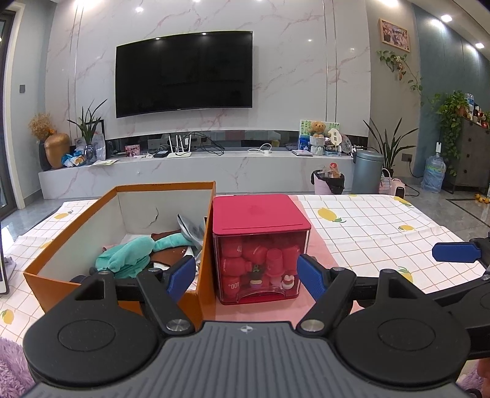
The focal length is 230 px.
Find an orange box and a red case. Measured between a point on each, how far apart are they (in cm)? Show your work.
Orange box: pixel (145, 209), depth ≈ 42.8 cm
Red case: pixel (261, 234), depth ≈ 25.6 cm
Gap in the image plane ≈ 22.0 cm
Depth gap = 42.8 - 25.6 = 17.2 cm
Distance = sqrt(gap in the image plane^2 + depth gap^2) = sqrt(22.0^2 + 17.2^2) = 27.9 cm
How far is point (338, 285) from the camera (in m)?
0.082
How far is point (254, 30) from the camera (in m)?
1.516
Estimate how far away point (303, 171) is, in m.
1.775
